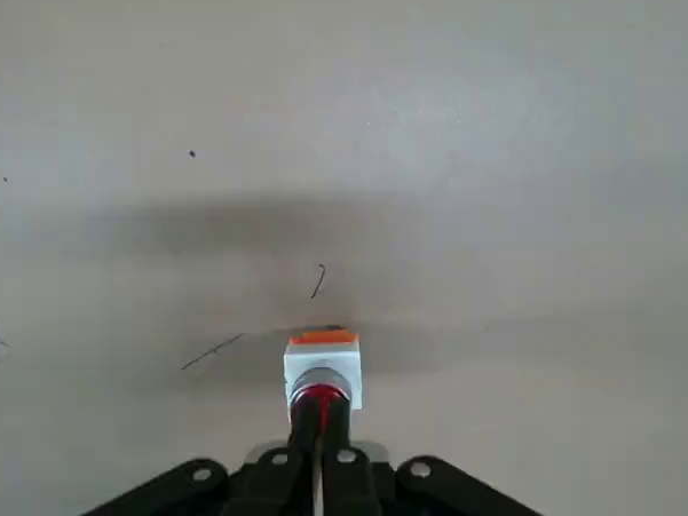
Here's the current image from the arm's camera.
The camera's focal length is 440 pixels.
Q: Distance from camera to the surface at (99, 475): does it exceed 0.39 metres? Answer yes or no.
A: No.
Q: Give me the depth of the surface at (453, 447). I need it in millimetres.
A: 268
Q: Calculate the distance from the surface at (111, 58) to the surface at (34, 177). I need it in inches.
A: 3.0
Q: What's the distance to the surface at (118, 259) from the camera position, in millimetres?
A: 251
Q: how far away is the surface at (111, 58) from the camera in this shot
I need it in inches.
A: 9.2
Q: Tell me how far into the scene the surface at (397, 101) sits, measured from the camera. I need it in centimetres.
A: 23.5
